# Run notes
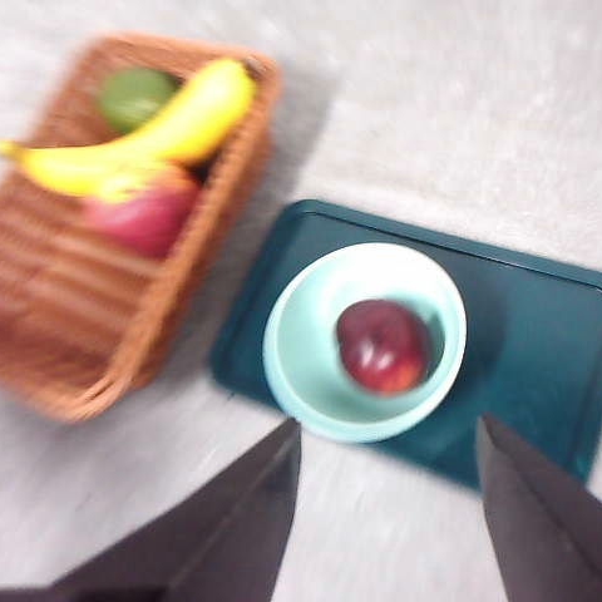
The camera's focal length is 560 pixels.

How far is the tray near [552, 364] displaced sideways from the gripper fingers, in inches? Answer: right 4.1 in
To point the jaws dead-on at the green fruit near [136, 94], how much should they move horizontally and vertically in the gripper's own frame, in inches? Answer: left 7.7 in, up 2.4 in
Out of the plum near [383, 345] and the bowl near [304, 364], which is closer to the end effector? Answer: the plum
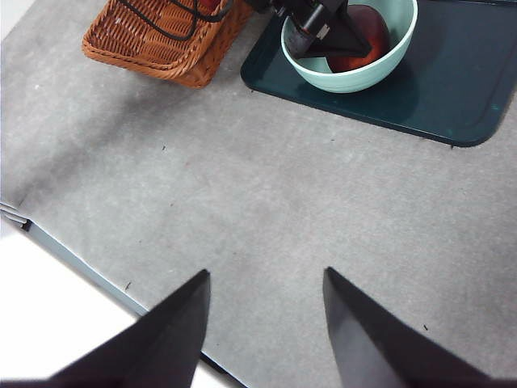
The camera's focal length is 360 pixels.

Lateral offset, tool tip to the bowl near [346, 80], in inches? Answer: right 2.7 in
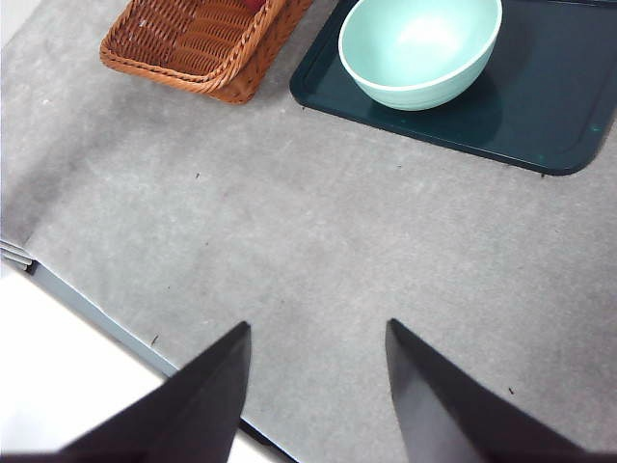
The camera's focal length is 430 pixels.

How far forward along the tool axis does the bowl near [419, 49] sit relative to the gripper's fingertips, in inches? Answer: 12.2 in
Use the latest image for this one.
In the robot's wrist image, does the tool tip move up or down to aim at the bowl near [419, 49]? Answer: up
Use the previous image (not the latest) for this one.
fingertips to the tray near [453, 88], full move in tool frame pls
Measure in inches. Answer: right 6.6 in, up 1.6 in, forward 9.1 in
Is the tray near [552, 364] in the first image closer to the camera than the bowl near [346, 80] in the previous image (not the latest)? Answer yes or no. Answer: no
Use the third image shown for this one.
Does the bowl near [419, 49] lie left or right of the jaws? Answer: right
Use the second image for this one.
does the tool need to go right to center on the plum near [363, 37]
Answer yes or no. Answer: yes
